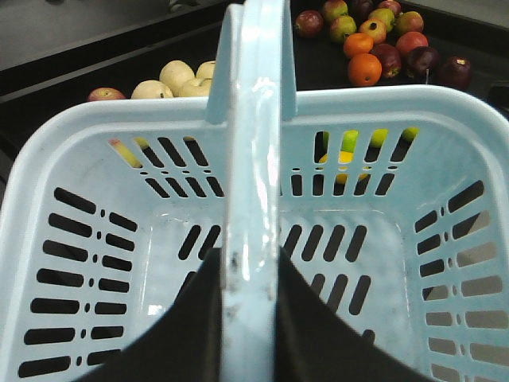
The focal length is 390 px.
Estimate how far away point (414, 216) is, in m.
0.298
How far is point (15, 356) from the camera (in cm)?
20.2
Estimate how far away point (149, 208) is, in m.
0.342
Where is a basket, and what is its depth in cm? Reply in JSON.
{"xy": [400, 247], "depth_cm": 31.4}
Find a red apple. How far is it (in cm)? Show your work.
Position in the image: (101, 93)
Edges: (88, 95), (121, 92)
Span in pixels = √((121 − 88)² + (95 − 92)²) = 33 px
True span ≈ 5.9 cm
Distance from the camera = focal length × true span ÷ span in pixels = 390 × 5.9 ÷ 33 = 69.7 cm
